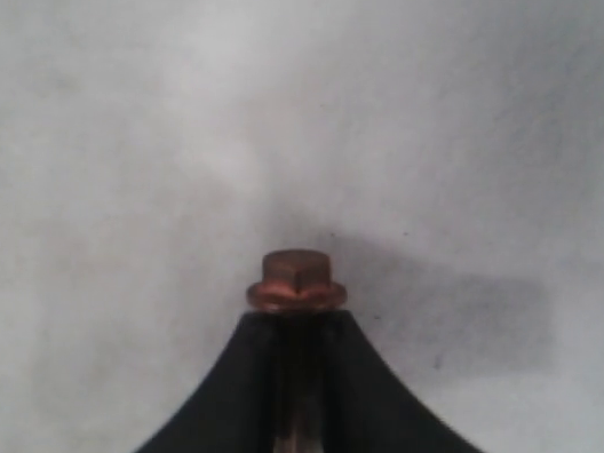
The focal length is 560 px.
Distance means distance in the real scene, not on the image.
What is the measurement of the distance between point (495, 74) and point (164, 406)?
0.10m

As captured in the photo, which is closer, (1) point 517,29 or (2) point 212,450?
(2) point 212,450

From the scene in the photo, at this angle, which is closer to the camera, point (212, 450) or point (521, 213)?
point (212, 450)

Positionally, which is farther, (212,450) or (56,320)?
(56,320)

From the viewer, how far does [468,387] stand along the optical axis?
133 mm

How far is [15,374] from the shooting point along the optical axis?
13.2 cm

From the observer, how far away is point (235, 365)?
0.09 metres

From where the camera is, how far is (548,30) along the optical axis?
0.393 feet

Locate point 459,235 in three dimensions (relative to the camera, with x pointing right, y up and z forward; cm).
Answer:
(3.5, -0.2, 12.7)

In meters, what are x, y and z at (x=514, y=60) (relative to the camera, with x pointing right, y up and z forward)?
(0.045, 0.036, 0.121)

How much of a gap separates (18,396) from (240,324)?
0.06 m

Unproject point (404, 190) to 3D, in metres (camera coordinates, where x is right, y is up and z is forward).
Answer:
(0.023, 0.008, 0.125)

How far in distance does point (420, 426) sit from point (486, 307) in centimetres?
6.0

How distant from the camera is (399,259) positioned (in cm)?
12.8

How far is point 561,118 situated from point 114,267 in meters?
0.10

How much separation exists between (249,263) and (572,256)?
0.07 meters

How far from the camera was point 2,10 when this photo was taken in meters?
0.12

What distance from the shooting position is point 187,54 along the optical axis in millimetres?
120

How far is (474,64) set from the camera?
0.396 ft

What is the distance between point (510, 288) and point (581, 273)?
0.02 metres

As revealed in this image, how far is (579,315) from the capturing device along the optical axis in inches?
5.10
